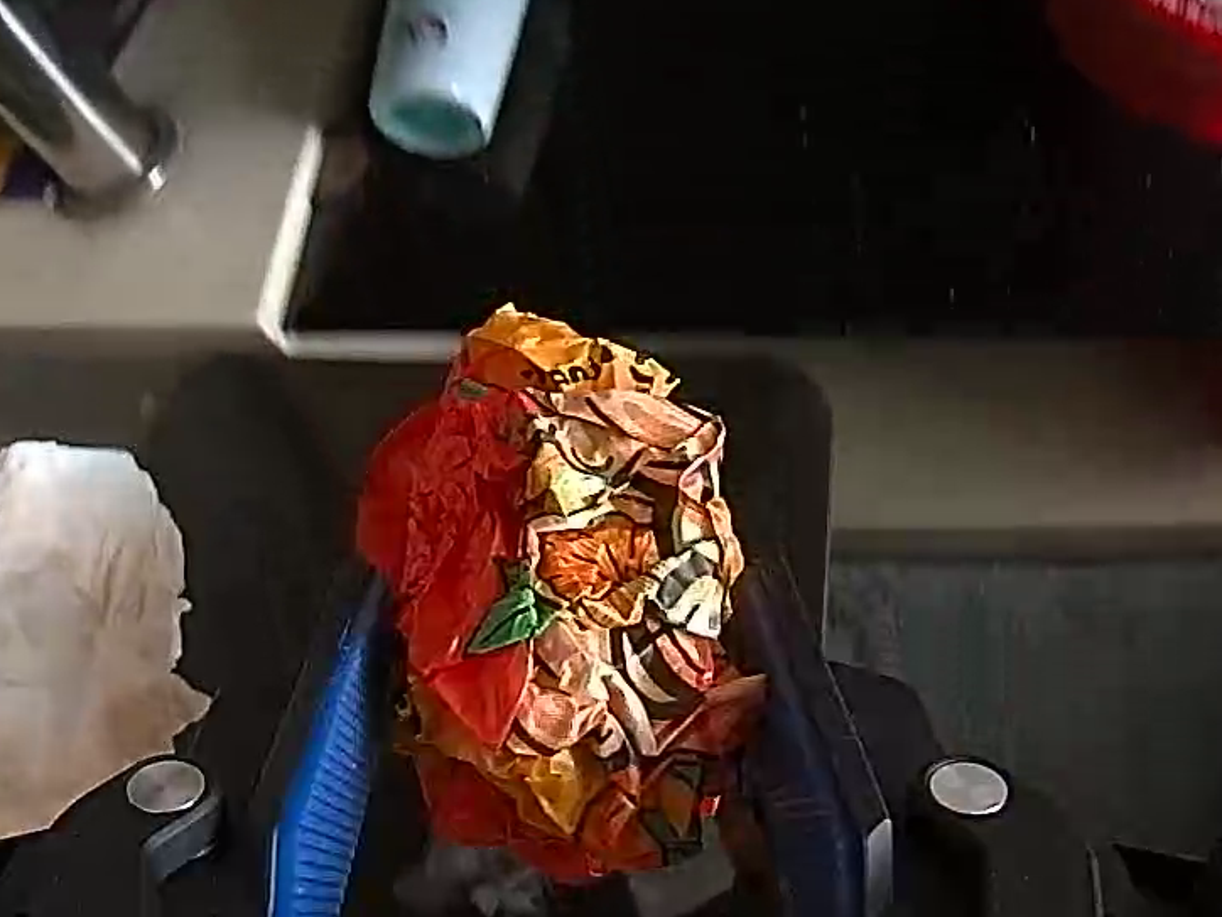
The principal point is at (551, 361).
Query: Locate the crumpled orange-red wrapper in 3D relative to the camera. Output x, y, z in m, where the axes are x right, y down, z forward.
Result: [0.001, 0.024, 0.102]
